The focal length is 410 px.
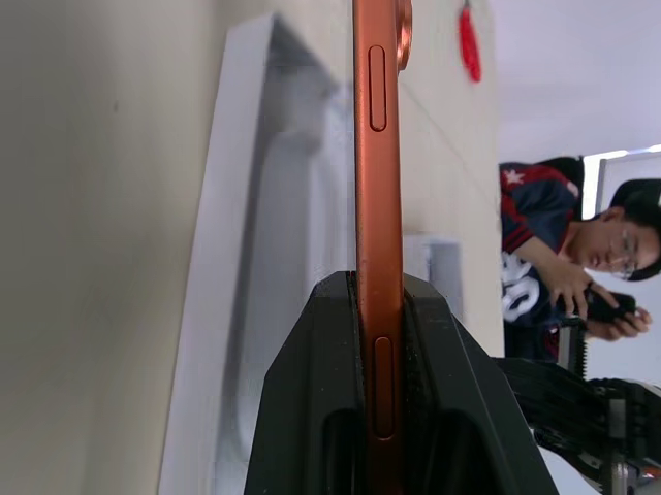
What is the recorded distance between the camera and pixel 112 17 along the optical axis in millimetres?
125

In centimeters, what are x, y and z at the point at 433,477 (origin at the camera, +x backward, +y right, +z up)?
(-6.1, 1.5, -3.5)

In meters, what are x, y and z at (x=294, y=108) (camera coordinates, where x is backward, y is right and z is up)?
(-0.206, -0.018, 0.071)

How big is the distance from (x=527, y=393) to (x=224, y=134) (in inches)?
7.12

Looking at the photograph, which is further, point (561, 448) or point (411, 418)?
point (561, 448)

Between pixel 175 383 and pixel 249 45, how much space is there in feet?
0.435

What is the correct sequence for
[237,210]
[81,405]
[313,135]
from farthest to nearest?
[313,135]
[237,210]
[81,405]

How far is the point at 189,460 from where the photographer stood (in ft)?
0.447

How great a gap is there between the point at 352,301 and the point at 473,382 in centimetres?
2.7

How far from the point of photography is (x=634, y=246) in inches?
36.86

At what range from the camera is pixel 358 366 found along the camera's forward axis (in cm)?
6.2

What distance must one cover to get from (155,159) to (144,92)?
2.2cm

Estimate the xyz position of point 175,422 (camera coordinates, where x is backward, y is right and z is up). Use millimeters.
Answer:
(-134, -52, -58)

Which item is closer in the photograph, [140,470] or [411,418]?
[411,418]

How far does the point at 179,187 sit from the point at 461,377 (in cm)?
11.7

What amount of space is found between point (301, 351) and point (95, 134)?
9.5 centimetres

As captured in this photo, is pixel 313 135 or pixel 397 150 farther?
pixel 313 135

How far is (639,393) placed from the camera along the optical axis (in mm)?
190

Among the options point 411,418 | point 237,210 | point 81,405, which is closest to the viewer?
point 411,418

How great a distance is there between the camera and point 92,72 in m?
0.118

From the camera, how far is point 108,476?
0.376ft

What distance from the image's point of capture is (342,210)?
0.788 ft

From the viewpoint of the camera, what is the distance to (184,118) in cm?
14.7
